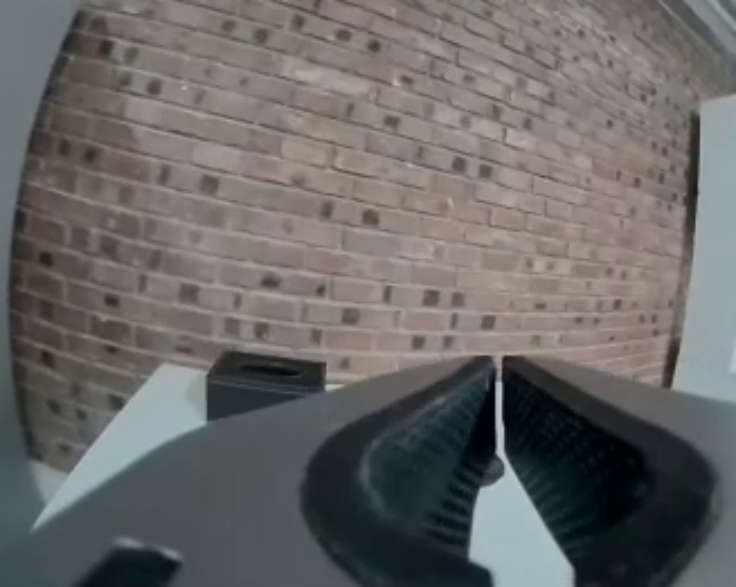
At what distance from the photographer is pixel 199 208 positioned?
745 mm

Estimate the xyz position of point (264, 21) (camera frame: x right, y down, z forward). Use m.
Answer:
(-0.291, -0.592, 0.653)

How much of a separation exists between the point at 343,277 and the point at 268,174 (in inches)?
11.18

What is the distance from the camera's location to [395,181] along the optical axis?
0.787 meters

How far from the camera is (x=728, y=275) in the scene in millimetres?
819

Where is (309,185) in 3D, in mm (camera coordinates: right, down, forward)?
(-139, -233, 764)

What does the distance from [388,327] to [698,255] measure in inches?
48.45

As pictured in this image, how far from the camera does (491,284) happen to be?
893 millimetres

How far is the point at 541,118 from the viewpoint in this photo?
0.797m

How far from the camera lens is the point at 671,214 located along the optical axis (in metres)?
0.973

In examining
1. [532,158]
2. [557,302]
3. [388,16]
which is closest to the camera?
[388,16]

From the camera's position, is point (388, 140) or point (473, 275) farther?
point (473, 275)

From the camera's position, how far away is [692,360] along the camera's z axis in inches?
38.88

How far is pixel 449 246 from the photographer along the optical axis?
848 mm

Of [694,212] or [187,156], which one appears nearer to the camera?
[187,156]

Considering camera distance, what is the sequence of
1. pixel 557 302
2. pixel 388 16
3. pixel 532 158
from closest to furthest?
pixel 388 16 < pixel 532 158 < pixel 557 302

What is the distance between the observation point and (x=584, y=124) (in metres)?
0.820

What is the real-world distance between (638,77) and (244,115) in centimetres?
133.4

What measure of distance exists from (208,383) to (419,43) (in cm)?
86.4

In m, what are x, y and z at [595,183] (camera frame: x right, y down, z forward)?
(0.714, -0.325, 0.875)

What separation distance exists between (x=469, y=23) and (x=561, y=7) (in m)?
0.393

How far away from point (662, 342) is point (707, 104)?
1.082 m
